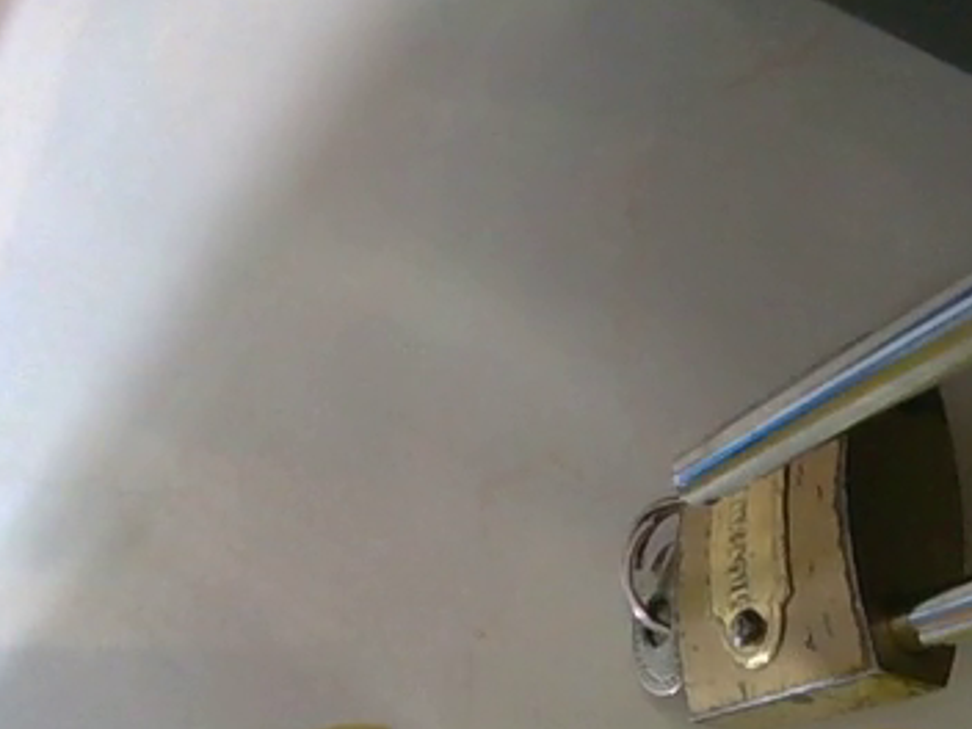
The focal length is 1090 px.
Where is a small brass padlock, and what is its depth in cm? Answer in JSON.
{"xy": [829, 545], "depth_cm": 9.1}
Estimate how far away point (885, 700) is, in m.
0.096
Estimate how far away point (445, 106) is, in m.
0.160
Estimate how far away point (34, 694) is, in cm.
19.4
